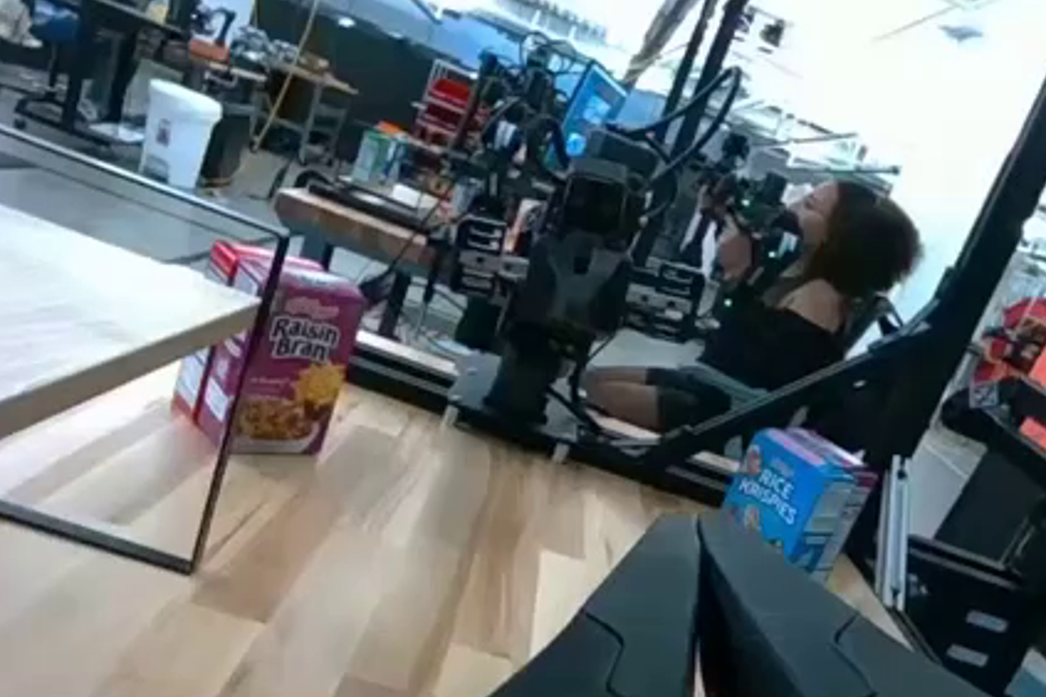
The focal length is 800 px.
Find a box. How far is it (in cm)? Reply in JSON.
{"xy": [804, 483], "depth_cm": 57.7}
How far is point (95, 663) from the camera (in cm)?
32.6
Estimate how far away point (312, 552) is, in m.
0.46
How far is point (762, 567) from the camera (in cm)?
8.7
